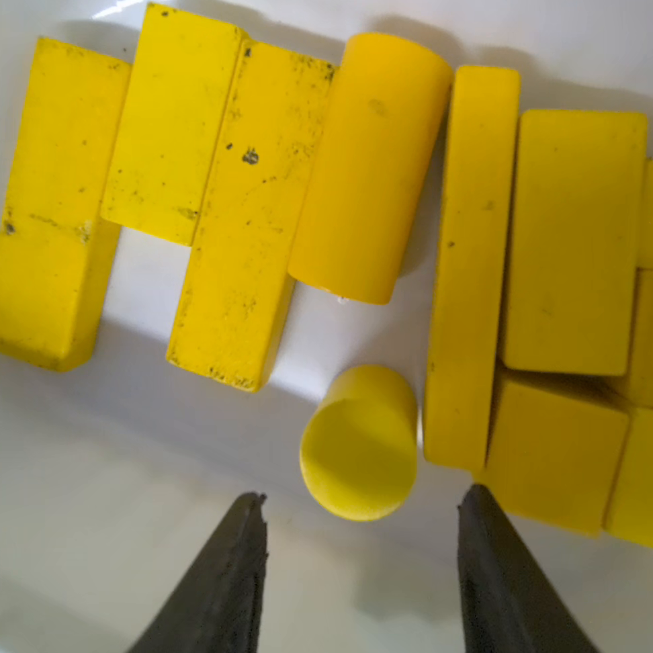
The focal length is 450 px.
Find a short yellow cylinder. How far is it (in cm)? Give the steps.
Position in the image: (359, 447)
Edges: (301, 443), (416, 443)
Apparent size = 416 - 301 = 115 px
Physical size ~ 2.9 cm
Depth = focal length * physical size / apparent size = 450 * 2.9 / 115 = 11.3 cm
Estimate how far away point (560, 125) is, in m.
0.11
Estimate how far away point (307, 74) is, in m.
0.12
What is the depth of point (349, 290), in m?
0.11
